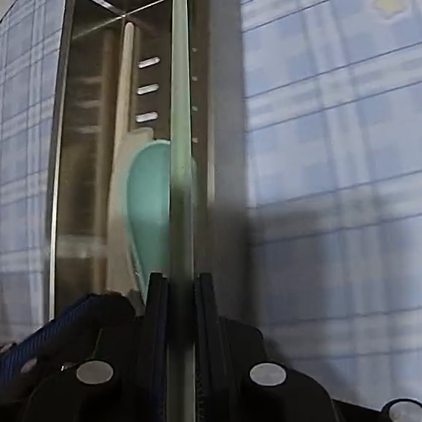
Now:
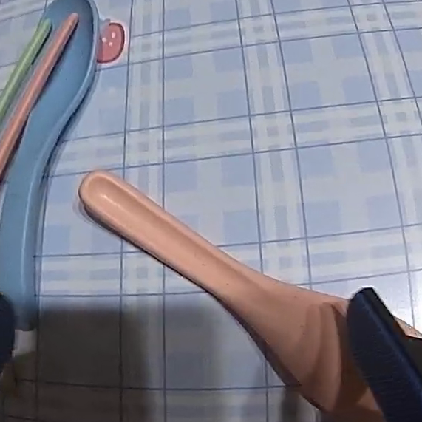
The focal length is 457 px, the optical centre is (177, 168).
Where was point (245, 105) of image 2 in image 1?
out of view
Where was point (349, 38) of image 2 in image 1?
out of view
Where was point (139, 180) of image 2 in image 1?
out of view
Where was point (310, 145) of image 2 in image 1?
out of view
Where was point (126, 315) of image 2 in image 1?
out of view
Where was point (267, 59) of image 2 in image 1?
out of view
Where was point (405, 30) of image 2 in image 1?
out of view
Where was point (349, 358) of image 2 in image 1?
out of view
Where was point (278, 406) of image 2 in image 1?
out of view
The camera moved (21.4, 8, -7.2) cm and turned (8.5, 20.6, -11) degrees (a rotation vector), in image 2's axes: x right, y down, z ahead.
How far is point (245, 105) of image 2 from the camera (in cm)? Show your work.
In image 1: out of view, so can't triangulate
Depth ~ 17.8 cm
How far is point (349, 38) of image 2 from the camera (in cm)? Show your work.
In image 1: out of view, so can't triangulate
Depth ~ 17.8 cm
